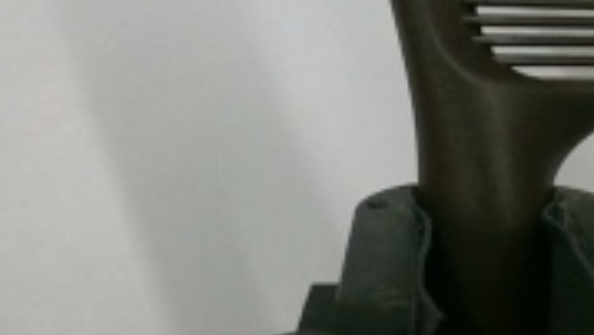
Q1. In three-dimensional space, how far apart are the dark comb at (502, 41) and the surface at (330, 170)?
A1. 12.7 cm

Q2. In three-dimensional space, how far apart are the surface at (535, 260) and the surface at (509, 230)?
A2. 0.6 cm

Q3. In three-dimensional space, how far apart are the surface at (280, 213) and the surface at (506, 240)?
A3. 12.4 cm

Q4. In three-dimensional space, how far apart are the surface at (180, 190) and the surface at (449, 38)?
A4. 13.8 cm

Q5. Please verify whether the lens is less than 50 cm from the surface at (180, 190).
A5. yes

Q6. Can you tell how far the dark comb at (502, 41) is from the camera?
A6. 8.8 cm

